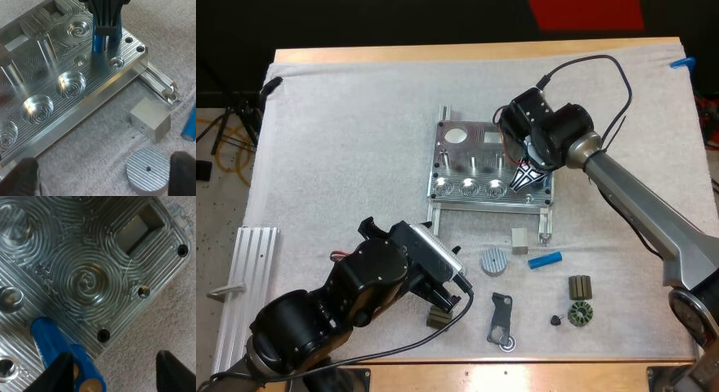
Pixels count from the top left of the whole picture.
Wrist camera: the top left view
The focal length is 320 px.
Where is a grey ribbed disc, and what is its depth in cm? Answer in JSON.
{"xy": [147, 173], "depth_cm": 36.3}
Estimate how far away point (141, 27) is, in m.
0.519
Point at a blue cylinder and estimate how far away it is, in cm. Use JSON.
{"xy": [98, 44], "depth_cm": 41.6}
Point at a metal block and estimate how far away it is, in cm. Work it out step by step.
Pixel: (151, 119)
Endpoints: (136, 105), (167, 132)
Span in pixels = √((167 - 136)² + (132 - 105)²) = 41 px
True span ≈ 5.3 cm
Depth = focal length · true span / span in pixels = 320 · 5.3 / 41 = 41.4 cm
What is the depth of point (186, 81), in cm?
45.3
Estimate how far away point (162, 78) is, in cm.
43.4
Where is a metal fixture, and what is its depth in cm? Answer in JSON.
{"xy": [42, 84], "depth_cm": 41.3}
